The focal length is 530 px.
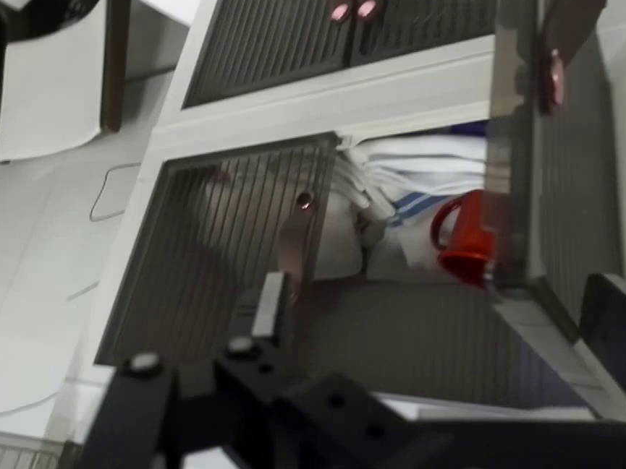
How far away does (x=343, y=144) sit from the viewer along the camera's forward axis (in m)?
0.440

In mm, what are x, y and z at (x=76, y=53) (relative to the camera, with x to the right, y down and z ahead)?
(-578, -444, 1325)

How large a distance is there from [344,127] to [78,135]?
99.2cm

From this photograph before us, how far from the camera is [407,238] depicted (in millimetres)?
522

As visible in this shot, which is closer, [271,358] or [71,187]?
[271,358]

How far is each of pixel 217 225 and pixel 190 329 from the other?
95mm

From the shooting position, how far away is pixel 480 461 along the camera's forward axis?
2.99 inches

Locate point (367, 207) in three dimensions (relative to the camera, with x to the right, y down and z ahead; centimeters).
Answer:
(5.2, -2.6, 50.5)

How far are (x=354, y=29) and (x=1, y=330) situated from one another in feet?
3.467

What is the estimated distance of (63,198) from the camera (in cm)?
128.1

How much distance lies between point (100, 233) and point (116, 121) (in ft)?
0.854

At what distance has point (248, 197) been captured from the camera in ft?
1.524

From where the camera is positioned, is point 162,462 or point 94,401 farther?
point 94,401

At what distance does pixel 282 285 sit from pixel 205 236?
338 mm

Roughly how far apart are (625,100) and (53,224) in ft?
4.022

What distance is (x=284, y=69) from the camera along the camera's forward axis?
509mm

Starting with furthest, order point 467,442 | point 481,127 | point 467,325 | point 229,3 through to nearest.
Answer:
point 229,3 > point 467,325 > point 481,127 > point 467,442

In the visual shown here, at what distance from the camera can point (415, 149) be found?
0.428 metres

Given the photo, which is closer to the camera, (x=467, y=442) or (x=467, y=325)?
(x=467, y=442)

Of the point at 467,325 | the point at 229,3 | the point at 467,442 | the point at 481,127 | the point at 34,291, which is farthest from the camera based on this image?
the point at 34,291

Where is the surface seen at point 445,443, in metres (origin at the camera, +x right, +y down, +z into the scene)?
(0.020, 0.031, 0.079)

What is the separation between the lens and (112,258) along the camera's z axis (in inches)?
20.07

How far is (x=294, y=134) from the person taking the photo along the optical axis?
1.508ft
